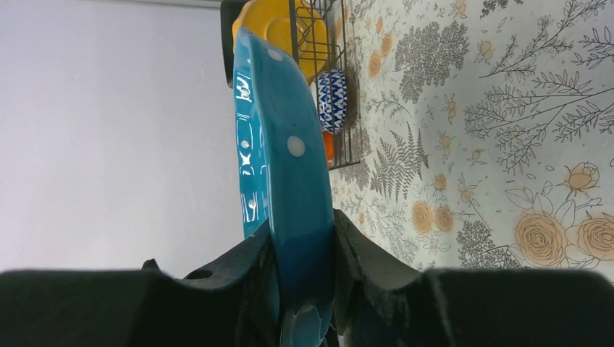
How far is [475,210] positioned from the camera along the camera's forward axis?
291 mm

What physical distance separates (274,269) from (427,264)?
1.023 ft

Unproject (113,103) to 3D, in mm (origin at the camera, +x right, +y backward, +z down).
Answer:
(-504, -795, -190)

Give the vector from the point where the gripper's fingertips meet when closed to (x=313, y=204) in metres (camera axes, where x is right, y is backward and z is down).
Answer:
(0.002, 0.034, -0.008)

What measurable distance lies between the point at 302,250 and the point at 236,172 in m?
0.783

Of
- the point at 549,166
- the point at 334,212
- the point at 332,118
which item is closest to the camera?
the point at 334,212

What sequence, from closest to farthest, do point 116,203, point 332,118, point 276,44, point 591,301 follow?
1. point 591,301
2. point 332,118
3. point 276,44
4. point 116,203

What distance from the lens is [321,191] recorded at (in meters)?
0.117

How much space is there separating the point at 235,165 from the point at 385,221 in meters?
0.526

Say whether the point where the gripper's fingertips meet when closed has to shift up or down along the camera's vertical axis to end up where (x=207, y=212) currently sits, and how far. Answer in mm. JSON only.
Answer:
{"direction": "down", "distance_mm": 78}

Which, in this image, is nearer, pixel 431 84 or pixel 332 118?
pixel 431 84

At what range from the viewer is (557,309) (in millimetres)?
31

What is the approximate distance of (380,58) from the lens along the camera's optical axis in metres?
0.447

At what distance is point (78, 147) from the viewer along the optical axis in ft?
2.530

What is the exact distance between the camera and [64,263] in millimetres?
755

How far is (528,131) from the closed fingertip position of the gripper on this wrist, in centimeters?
19.5

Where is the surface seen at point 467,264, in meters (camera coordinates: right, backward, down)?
(0.154, -0.305, 0.086)

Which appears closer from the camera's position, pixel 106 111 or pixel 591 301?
pixel 591 301

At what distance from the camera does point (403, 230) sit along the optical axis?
0.414m

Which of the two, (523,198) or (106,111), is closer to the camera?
(523,198)

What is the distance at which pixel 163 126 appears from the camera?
0.824 meters

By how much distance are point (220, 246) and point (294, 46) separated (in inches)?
22.85

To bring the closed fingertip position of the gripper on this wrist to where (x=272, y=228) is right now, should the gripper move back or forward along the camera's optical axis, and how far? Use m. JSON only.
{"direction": "back", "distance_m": 0.042}

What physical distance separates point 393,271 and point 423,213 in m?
0.315

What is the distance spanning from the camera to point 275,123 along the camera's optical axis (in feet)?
0.381

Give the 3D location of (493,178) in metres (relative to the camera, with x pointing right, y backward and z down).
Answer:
(0.159, -0.269, 0.001)

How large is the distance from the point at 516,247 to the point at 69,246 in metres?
0.919
